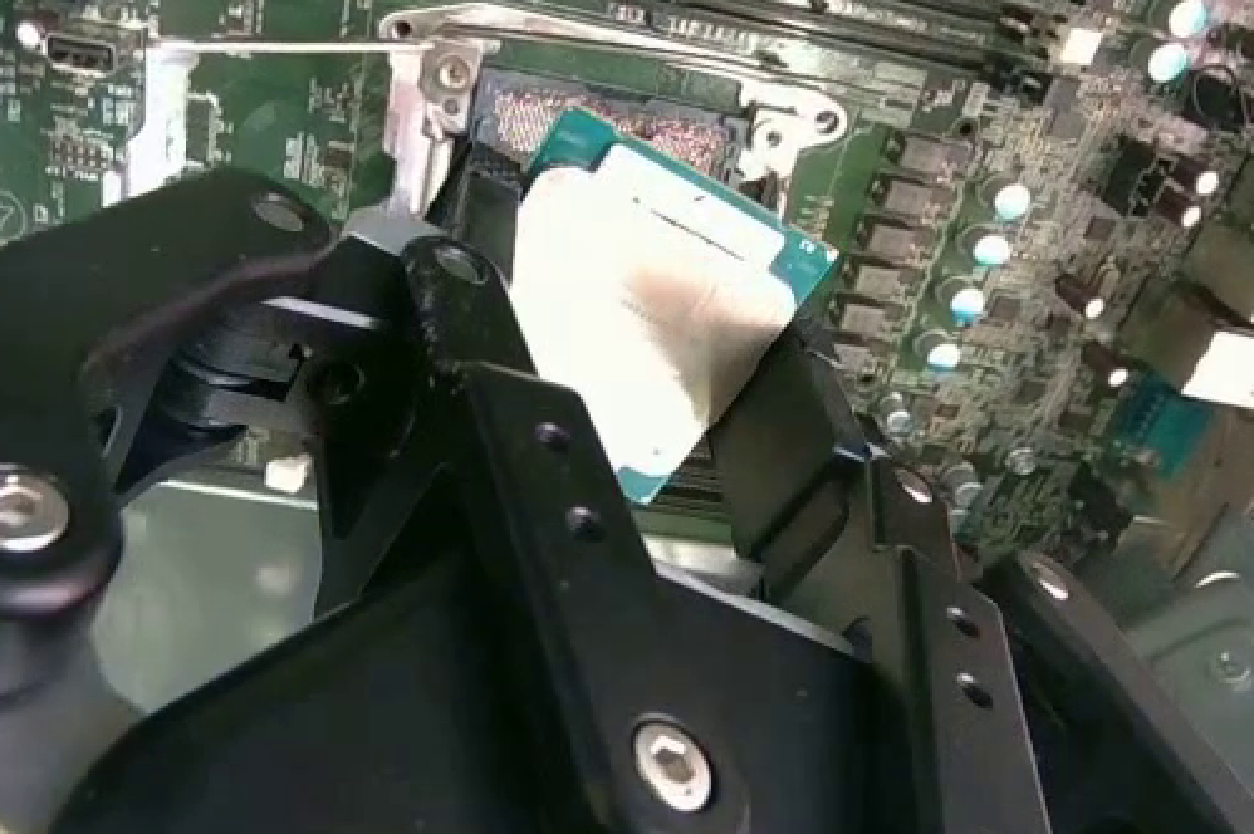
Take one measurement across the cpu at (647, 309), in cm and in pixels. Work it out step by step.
True size ~ 4.4 cm
Edges: (519, 210), (744, 384)
Apparent size = sqrt((744 - 519)**2 + (384 - 210)**2) = 284 px
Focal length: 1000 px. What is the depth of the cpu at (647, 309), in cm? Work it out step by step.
Depth = focal length * true size / apparent size = 1000 * 4.4 / 284 = 15.5 cm
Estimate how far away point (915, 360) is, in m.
0.252
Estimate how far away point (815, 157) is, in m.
0.226
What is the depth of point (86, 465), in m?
0.068
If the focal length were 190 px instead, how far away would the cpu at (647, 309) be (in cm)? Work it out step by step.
Depth = focal length * true size / apparent size = 190 * 4.4 / 284 = 2.9 cm
